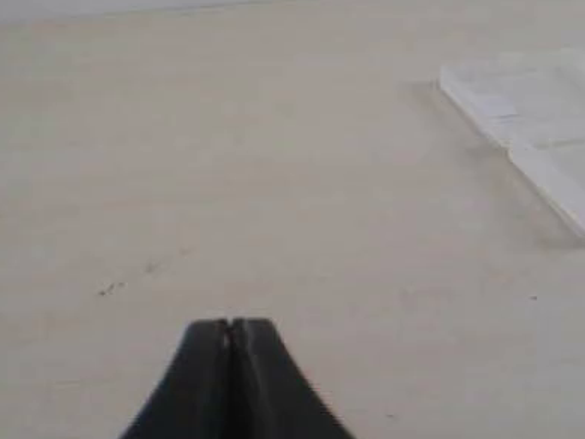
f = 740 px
depth of the spot at (36, 348) (inches)	14
pixel of the matte cream counter	(44, 181)
farther item, the spot at (361, 102) vs the spot at (154, 2)	spot at (154, 2)
